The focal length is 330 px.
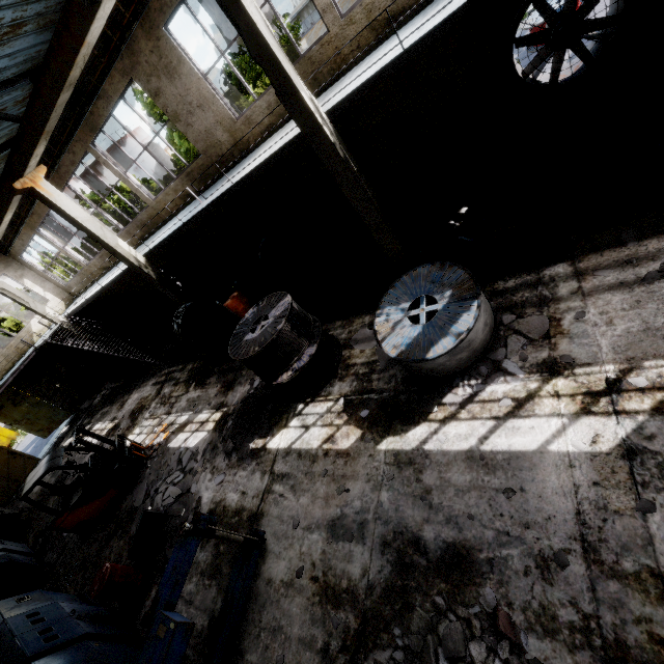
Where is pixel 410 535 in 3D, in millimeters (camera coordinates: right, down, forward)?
(1169, 3042, 4953)

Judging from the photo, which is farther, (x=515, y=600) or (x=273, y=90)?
(x=273, y=90)

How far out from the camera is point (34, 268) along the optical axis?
20.1 m

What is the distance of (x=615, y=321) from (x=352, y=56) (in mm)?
8403

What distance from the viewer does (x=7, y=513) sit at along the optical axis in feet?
44.6

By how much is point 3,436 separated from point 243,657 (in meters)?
34.8

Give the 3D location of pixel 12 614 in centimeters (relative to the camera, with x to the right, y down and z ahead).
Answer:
(-701, 621, 730)

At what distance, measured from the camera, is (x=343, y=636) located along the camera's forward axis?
469 centimetres

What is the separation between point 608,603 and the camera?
11.3 ft

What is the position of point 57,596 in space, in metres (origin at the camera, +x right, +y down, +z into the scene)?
(-6.97, 6.71, 8.44)

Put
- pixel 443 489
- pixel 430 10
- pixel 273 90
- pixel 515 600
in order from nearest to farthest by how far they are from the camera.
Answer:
1. pixel 515 600
2. pixel 443 489
3. pixel 430 10
4. pixel 273 90

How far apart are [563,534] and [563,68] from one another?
10200 mm

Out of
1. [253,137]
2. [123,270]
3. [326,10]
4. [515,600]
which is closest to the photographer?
[515,600]

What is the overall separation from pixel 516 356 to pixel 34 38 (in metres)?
14.3

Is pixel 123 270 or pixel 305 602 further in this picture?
pixel 123 270

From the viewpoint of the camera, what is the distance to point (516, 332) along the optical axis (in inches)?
232

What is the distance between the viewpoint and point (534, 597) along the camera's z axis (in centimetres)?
378

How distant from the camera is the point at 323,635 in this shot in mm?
4855

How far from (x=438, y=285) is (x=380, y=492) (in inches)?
150

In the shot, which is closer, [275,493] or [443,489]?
[443,489]

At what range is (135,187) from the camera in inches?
523

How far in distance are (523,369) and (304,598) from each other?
5.11 meters

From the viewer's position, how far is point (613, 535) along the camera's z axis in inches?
146
